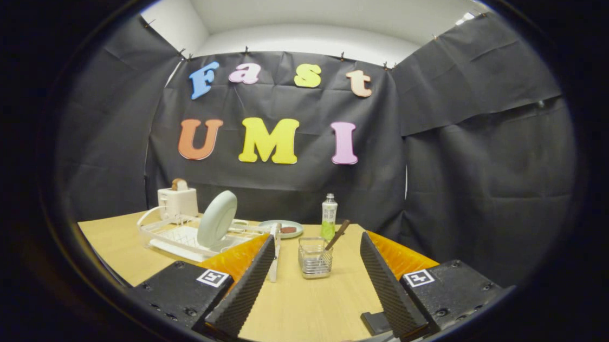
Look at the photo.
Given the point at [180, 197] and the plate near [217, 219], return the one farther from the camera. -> The more distant is the point at [180, 197].
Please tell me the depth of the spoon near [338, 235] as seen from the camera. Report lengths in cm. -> I'd estimate 39.5 cm.
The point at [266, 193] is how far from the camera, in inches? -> It's about 38.9 in away.
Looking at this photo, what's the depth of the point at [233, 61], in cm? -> It's roughly 102.7 cm from the lens.
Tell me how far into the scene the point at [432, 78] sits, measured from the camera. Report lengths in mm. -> The camera is 730 mm from the point at [432, 78].
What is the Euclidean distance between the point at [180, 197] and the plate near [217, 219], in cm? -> About 42.6 cm.
